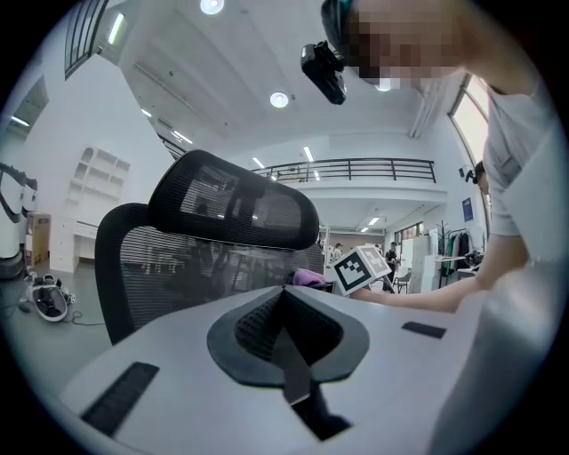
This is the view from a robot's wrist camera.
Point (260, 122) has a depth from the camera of 4.65m.
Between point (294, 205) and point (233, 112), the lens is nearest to point (294, 205).
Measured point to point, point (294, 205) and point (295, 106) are 5.59m apart.
